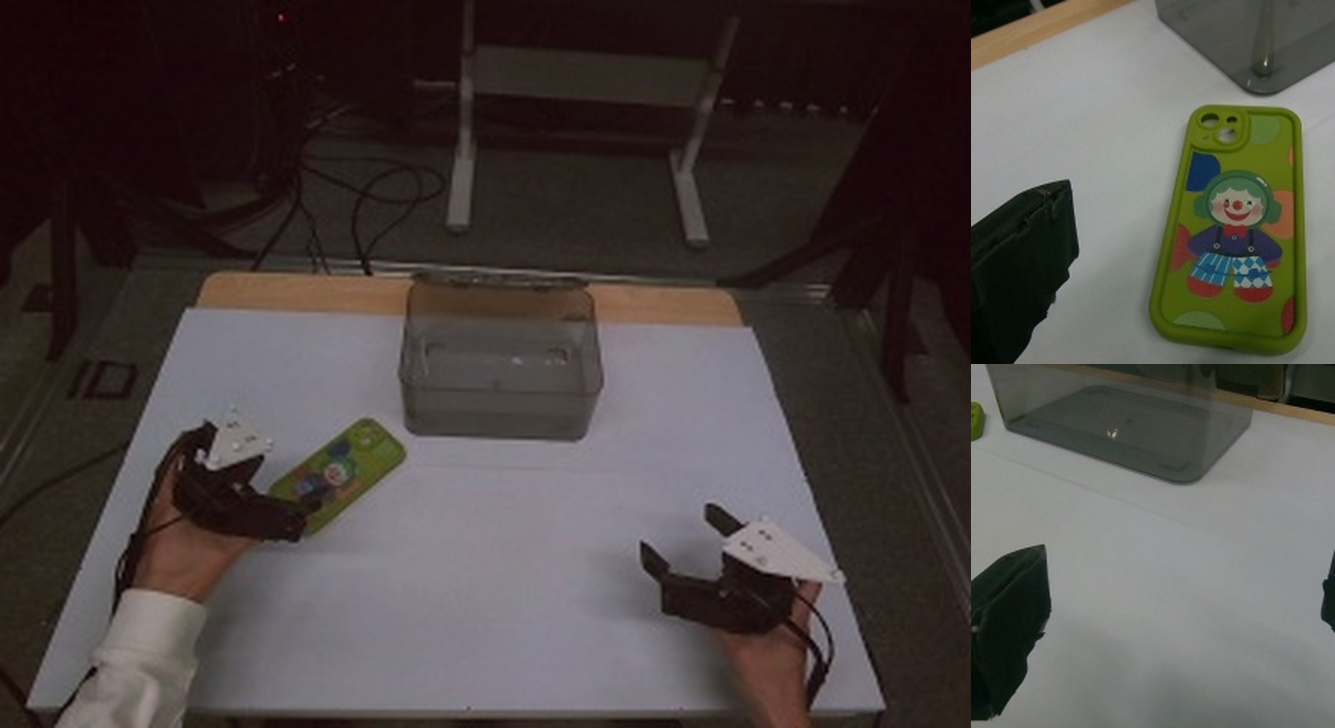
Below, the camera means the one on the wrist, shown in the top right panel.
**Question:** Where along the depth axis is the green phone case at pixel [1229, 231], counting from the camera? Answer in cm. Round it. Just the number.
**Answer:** 18

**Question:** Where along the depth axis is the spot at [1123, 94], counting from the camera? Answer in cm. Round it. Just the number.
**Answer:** 27

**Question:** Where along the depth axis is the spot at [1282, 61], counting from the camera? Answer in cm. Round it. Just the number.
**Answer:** 25

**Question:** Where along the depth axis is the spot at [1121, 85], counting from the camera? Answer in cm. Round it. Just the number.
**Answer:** 28

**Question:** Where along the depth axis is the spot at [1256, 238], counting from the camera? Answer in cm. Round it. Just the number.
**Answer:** 17

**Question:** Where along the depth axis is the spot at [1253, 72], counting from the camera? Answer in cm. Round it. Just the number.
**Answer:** 23

